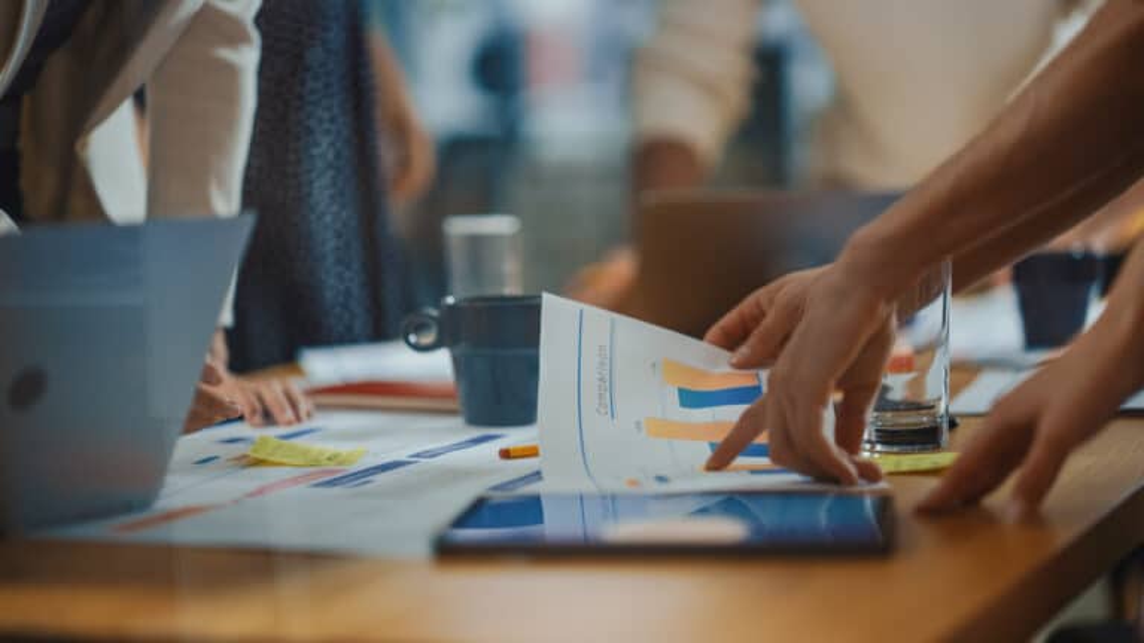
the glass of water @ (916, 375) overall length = 0.12 m.
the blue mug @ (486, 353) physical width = 0.07 m.
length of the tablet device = 0.23 m.
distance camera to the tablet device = 1.00 m.
